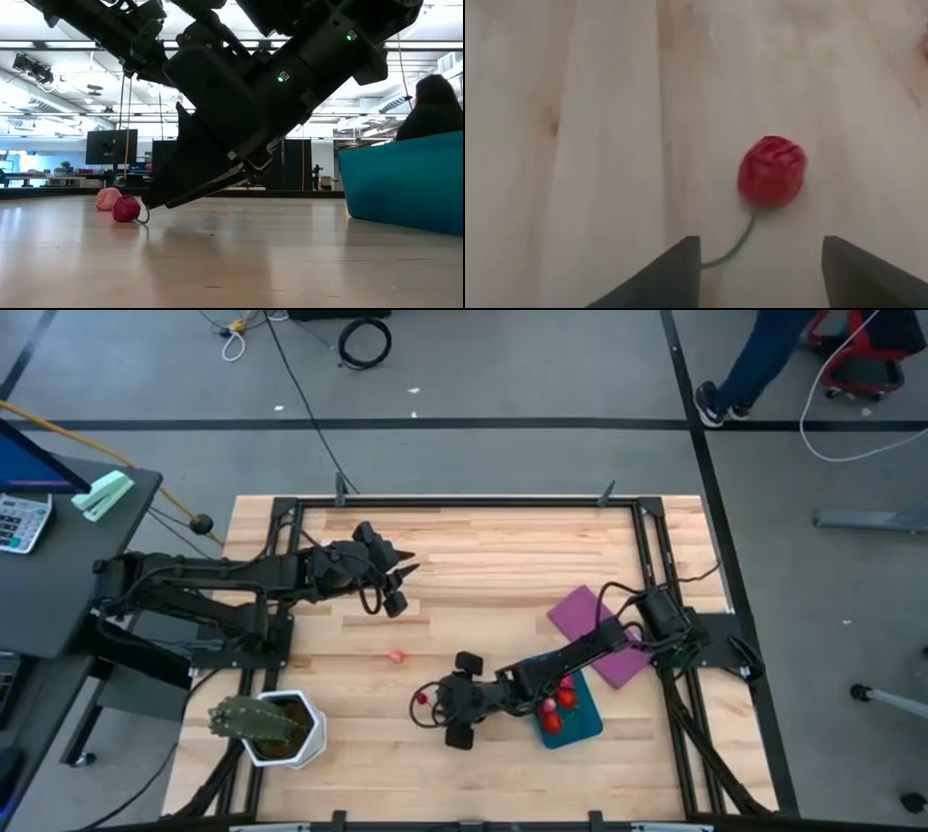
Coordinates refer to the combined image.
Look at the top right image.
(1) How wide should I open the fingers to get around the small red berry at pixel column 771, row 169 in inches? Answer in JSON.
Solution: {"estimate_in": 0.9}
(2) Find the depth of the table at pixel column 512, row 150. (in inches) Answer in JSON.
Solution: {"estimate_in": 6.1}
(3) what is distance of the small red berry at pixel column 771, row 169 to the camera
(in inches) Answer in JSON.
Solution: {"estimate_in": 4.9}
